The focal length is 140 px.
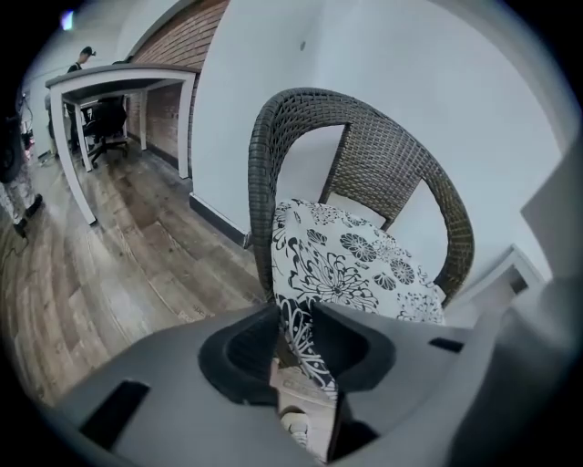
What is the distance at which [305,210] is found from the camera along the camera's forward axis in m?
0.26

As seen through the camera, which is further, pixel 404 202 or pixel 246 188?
pixel 246 188

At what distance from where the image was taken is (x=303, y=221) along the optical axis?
0.23 m

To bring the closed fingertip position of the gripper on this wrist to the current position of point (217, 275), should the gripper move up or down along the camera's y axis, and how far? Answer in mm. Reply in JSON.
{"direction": "down", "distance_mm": 112}

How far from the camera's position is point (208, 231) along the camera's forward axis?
24.18 inches

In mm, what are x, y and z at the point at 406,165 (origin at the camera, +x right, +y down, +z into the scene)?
(322, -195, 302)

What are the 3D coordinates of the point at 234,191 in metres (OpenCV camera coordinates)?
(-0.227, -0.162, 0.494)

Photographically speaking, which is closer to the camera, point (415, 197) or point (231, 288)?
point (415, 197)

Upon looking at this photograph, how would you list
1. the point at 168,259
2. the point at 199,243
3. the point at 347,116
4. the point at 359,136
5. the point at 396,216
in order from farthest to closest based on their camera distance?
the point at 199,243 → the point at 168,259 → the point at 396,216 → the point at 359,136 → the point at 347,116

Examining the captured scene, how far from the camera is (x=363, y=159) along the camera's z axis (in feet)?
1.01

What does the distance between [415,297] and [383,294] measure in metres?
0.11

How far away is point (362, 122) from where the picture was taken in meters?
0.26

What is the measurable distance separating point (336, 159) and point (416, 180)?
0.855ft

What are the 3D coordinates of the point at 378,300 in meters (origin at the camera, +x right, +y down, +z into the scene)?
(0.134, 0.106, 0.185)

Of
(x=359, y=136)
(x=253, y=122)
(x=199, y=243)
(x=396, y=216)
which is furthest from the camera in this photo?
(x=199, y=243)

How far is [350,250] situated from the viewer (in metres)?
0.26

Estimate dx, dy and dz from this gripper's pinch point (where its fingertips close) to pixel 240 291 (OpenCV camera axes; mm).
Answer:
(-215, 170, 381)

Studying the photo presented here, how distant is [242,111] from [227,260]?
55.2 cm

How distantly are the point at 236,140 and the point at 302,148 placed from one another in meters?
0.23

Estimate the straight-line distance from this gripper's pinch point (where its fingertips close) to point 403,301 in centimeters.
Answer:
22.6

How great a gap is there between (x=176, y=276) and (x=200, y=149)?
0.52 meters

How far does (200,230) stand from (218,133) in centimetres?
44.1

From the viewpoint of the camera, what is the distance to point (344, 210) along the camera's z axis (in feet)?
1.25

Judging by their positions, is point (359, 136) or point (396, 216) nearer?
point (359, 136)

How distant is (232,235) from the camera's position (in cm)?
60.9

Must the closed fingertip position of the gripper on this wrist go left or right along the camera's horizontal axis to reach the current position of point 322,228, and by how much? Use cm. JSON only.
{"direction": "right", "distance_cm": 4.8}

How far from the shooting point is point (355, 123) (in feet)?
0.85
